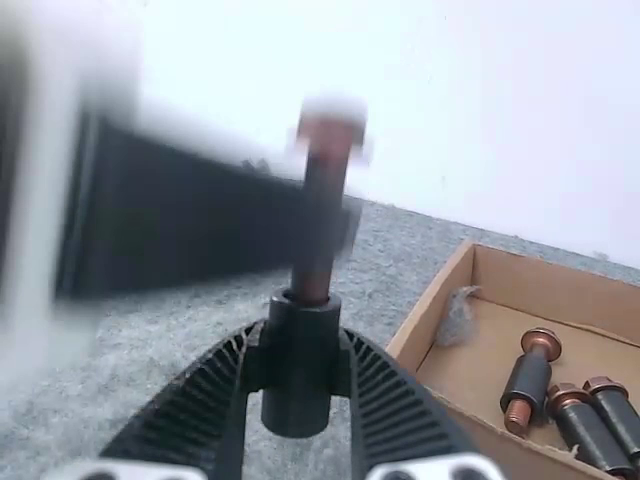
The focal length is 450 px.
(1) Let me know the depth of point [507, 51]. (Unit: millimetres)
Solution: Around 388 millimetres.
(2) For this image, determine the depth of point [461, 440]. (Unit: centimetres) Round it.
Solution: Roughly 8 centimetres from the viewpoint.
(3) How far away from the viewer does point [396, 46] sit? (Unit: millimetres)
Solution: Maybe 434 millimetres.
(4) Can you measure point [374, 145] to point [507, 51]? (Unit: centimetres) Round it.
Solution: It comes to 15 centimetres.
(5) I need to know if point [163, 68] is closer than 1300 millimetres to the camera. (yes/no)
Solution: yes
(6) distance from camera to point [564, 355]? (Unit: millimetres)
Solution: Depth: 271 millimetres.
